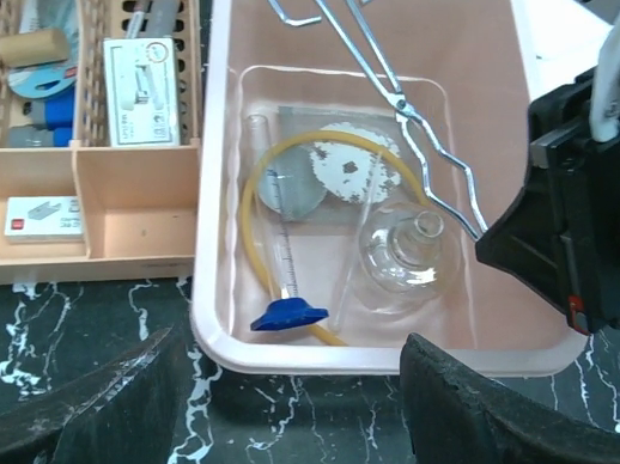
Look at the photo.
[request] Pushing it toward the image centre, which direction does the metal tweezers near column 420, row 122 go: left or right?
[reply] left
[request] Measuring sideways from the metal tweezers near column 420, row 122, which edge of the frame, left or right, could a ruler reach only in the longest distance?
[reply] left
